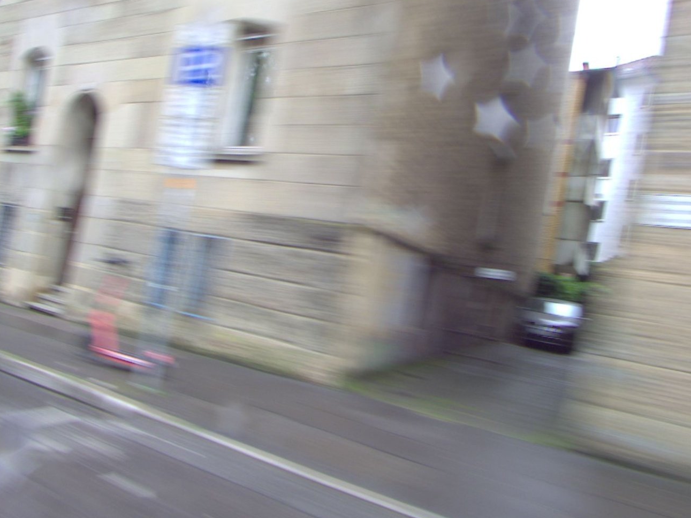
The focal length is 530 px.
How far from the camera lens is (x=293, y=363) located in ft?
22.1

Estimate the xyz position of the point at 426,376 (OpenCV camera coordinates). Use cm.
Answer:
(135, 189, 888)

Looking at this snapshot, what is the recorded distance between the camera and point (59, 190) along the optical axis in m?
10.1

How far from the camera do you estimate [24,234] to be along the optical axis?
10.1 metres

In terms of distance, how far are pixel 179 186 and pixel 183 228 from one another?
67cm

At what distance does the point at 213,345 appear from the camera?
7392 millimetres

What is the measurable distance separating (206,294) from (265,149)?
226cm

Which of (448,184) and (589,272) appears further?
(589,272)

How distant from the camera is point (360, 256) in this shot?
22.9 feet

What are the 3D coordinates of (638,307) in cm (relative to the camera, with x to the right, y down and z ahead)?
(276, 45, 515)

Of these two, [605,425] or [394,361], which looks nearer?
[605,425]

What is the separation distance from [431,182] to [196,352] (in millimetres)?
4622

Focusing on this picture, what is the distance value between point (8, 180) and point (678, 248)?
38.2 ft

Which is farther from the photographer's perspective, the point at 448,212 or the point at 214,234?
the point at 448,212

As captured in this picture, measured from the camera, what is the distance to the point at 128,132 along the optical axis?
9043 millimetres

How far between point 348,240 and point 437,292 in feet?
11.5

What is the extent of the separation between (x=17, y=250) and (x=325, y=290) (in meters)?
7.08

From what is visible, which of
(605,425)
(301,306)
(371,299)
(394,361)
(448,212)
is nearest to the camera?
(605,425)

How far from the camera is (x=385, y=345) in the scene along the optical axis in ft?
26.3

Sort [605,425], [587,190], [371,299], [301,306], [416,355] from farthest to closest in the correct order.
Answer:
[587,190], [416,355], [371,299], [301,306], [605,425]

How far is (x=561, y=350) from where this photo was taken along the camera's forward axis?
48.9ft

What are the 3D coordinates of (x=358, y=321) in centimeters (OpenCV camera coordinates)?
(17, 82, 713)

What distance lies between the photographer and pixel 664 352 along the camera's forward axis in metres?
4.99
